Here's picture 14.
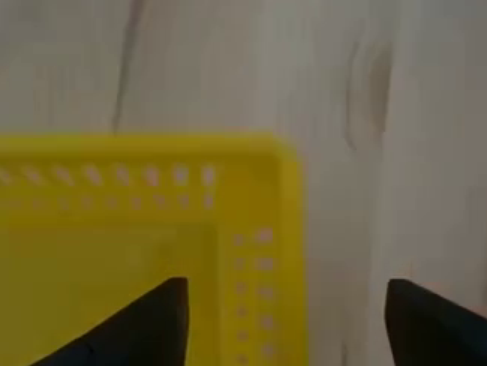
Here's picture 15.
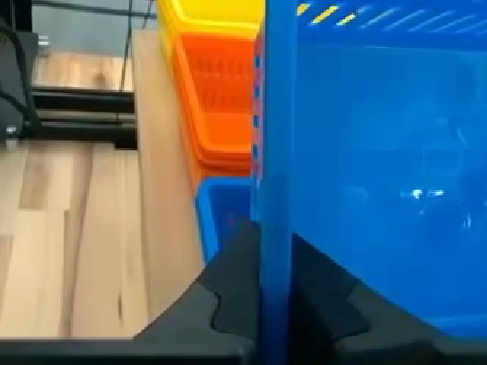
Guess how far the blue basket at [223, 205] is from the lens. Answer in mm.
221 millimetres
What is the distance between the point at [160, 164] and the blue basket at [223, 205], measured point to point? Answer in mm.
101 millimetres
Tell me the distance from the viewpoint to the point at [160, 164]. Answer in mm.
309 millimetres
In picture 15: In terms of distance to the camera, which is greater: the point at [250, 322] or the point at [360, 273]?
The point at [360, 273]
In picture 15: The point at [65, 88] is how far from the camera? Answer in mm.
553 millimetres
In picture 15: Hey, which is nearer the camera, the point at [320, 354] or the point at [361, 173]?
The point at [320, 354]
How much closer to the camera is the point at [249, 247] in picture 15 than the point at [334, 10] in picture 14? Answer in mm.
85 millimetres
